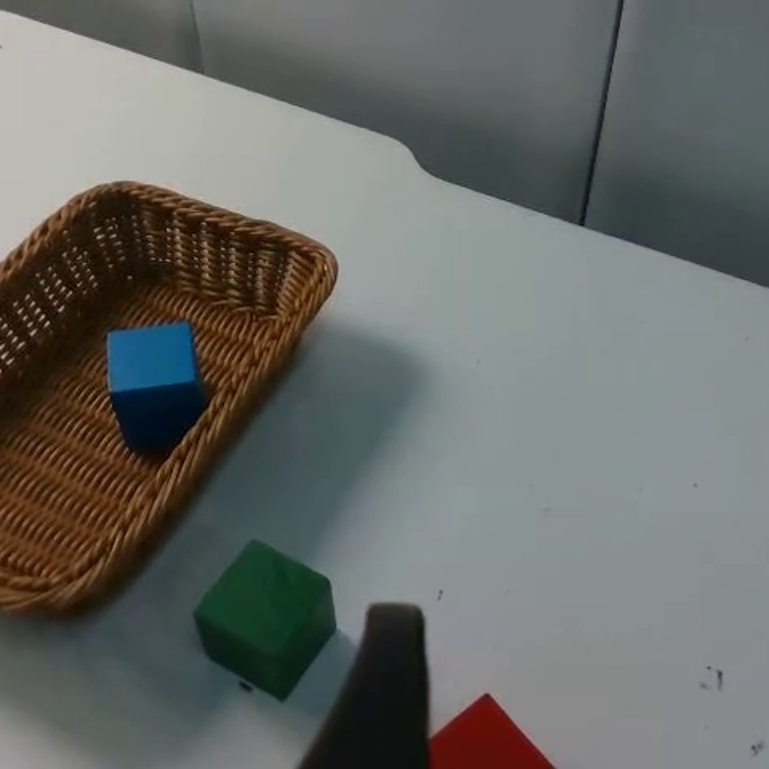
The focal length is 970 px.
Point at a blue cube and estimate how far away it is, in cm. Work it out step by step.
Pixel: (154, 383)
Opposite edges: (148, 326), (163, 452)
Apparent size = sqrt((163 - 148)^2 + (452 - 326)^2) = 127 px
Physical size: about 7.6 cm
Distance = focal length * physical size / apparent size = 970 * 7.6 / 127 = 58.0 cm
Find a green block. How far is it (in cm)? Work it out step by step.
Pixel: (265, 620)
Opposite edges: (232, 672), (300, 563)
Apparent size = sqrt((300 - 232)^2 + (672 - 563)^2) = 128 px
Physical size: about 6.6 cm
Distance = focal length * physical size / apparent size = 970 * 6.6 / 128 = 50.0 cm
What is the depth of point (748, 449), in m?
0.588
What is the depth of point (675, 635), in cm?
51.2
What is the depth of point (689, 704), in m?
0.487
